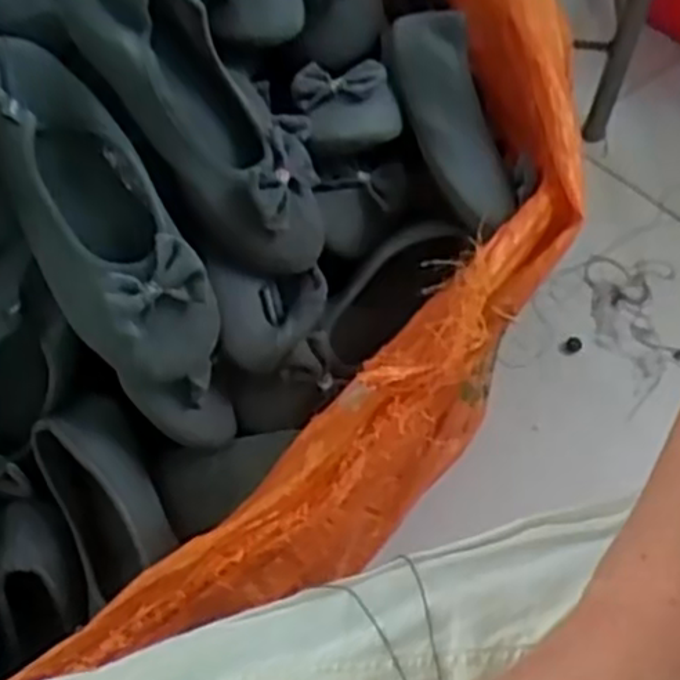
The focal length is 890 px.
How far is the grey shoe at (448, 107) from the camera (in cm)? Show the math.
Edges: (416, 13), (477, 228)
Actual span across the view ≈ 17.9 cm
Span in the image = √((477 - 416)² + (228 - 13)²) = 223 px
Depth = focal length · actual span / span in the image = 890 · 17.9 / 223 = 71.4 cm
